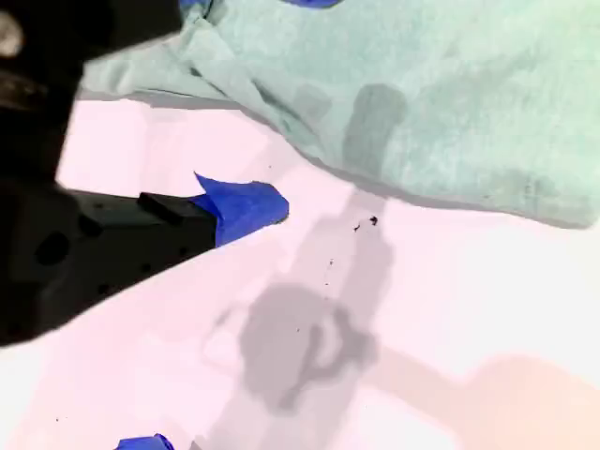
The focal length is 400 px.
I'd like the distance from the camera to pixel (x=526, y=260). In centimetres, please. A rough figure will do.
10 centimetres
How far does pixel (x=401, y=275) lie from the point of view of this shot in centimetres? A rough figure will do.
11 centimetres
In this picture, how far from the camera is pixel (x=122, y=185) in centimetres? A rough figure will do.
18 centimetres
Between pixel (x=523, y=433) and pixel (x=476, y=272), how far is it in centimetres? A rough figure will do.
4 centimetres
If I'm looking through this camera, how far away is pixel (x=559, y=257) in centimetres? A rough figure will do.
9 centimetres
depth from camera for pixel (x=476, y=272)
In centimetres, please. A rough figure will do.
10 centimetres
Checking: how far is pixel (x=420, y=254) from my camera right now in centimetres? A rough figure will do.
11 centimetres
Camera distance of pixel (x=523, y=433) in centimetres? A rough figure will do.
9 centimetres
